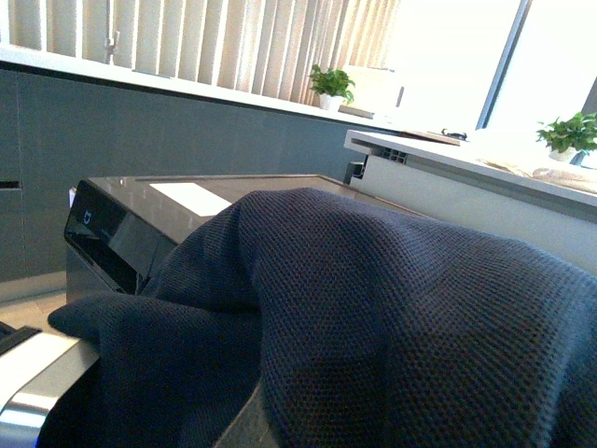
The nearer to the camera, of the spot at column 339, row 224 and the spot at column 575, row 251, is the spot at column 339, row 224.
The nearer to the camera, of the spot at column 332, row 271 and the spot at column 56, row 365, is the spot at column 332, row 271.
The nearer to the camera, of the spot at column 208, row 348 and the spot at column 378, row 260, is the spot at column 378, row 260.
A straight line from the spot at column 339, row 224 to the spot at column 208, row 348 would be 1.9 in long.
